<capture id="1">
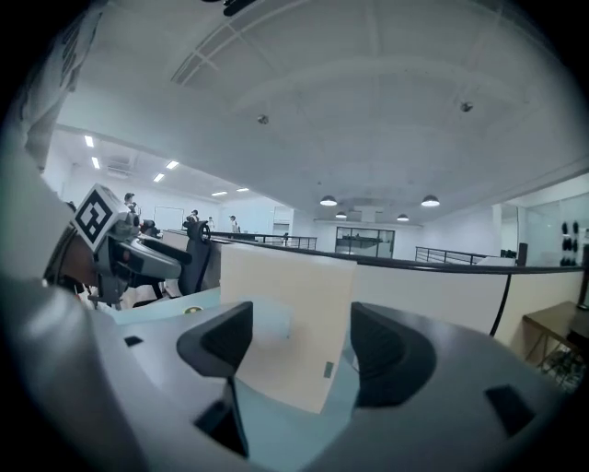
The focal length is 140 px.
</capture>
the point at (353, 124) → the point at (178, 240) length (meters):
3.85
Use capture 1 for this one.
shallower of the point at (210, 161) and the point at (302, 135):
point at (210, 161)
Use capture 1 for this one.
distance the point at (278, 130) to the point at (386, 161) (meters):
3.25
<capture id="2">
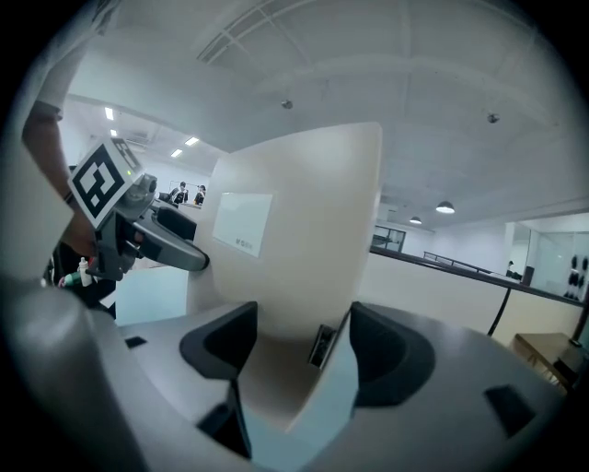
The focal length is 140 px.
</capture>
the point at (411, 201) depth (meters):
5.40
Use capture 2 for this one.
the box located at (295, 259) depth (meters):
0.10
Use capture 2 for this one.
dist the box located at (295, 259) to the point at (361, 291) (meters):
0.71
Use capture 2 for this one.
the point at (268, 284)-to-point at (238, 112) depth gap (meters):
1.93
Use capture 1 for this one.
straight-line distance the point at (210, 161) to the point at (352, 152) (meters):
3.59
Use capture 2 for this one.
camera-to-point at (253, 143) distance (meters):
2.66
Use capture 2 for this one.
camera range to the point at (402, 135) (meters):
2.42
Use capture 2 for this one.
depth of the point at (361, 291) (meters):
0.66
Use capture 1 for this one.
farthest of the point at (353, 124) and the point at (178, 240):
point at (353, 124)
